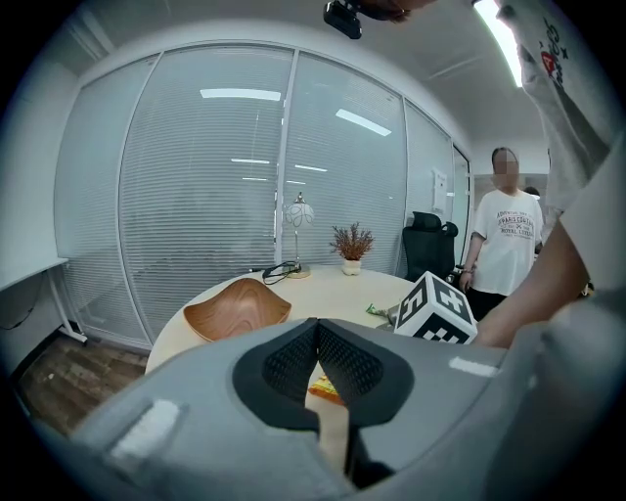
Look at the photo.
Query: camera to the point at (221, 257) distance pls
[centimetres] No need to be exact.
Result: about 78 centimetres
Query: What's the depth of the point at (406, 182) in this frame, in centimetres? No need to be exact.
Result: about 116 centimetres
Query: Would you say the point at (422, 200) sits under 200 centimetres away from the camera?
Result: yep
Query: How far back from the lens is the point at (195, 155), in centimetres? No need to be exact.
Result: about 62 centimetres
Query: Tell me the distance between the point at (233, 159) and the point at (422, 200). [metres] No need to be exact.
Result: about 1.66 metres
